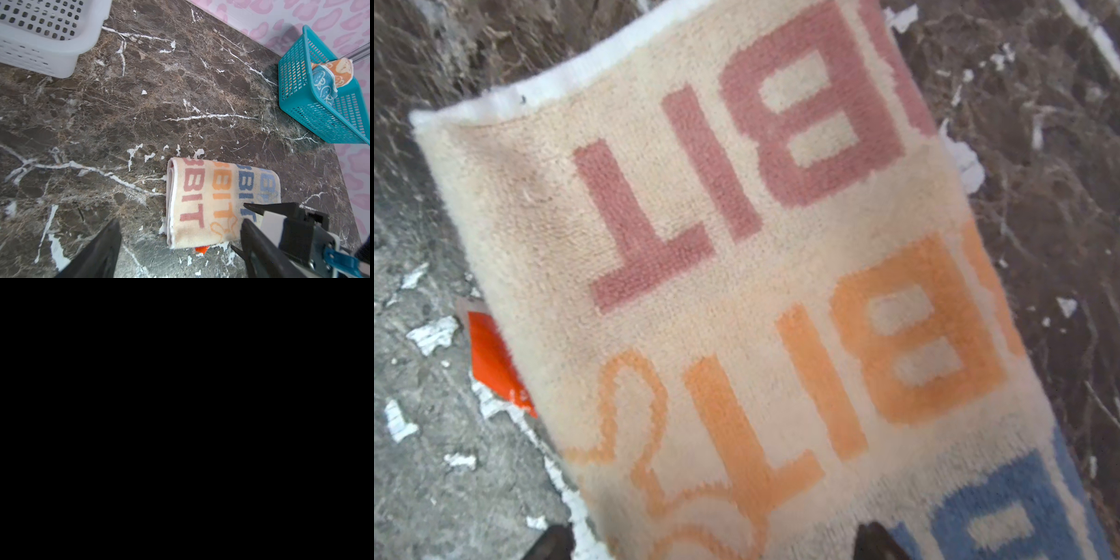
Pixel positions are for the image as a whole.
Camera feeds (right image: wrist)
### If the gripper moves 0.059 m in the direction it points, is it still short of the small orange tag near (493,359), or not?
No

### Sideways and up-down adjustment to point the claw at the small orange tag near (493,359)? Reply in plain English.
0.054 m left and 0.020 m up to line up with the small orange tag near (493,359).

